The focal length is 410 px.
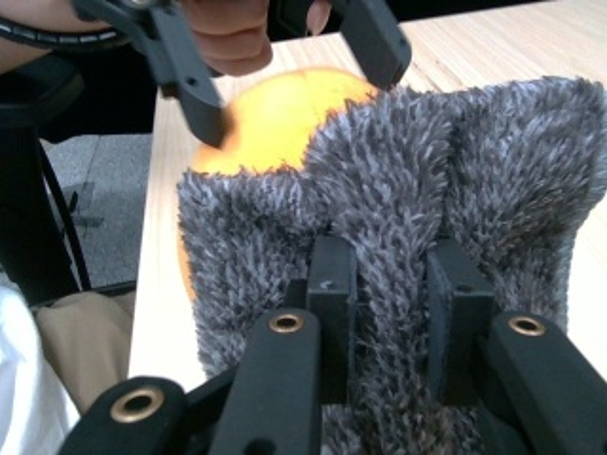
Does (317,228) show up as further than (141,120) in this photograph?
No

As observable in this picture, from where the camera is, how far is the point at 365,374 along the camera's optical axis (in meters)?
0.090

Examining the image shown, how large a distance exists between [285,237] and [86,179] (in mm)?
1621

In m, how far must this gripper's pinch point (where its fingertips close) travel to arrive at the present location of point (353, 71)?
0.361

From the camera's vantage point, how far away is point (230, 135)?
0.155 m

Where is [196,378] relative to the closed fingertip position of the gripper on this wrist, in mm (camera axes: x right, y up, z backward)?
(-72, -66, -98)

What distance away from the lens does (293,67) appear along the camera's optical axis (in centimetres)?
44.6

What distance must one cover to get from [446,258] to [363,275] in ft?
0.059

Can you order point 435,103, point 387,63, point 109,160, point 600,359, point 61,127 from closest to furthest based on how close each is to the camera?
1. point 435,103
2. point 387,63
3. point 600,359
4. point 61,127
5. point 109,160

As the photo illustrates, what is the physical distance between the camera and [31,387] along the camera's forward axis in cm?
27.3

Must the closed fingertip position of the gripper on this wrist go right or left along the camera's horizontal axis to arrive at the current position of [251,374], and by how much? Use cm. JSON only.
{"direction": "left", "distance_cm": 2.7}

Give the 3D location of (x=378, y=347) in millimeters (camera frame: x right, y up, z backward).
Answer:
(16, -26, -88)

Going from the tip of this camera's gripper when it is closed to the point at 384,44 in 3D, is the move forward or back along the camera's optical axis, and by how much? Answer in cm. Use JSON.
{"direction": "forward", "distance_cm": 4.3}

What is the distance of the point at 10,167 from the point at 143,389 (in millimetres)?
422

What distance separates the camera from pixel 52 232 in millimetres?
466

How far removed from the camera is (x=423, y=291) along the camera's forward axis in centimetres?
8.6

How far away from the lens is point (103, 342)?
1.045ft

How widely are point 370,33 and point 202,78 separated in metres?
0.070

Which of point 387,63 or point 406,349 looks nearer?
point 406,349

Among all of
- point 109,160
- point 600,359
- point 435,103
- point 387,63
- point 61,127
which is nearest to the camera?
point 435,103

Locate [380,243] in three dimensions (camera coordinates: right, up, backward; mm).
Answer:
(16, -3, -86)

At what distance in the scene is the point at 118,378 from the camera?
0.302m

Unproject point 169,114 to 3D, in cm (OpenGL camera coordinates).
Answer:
(-12.4, 10.6, -39.7)

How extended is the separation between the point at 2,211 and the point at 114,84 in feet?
3.135

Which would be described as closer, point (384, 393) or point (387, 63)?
point (384, 393)

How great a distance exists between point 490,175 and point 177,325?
193 mm

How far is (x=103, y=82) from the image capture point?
1.247 m
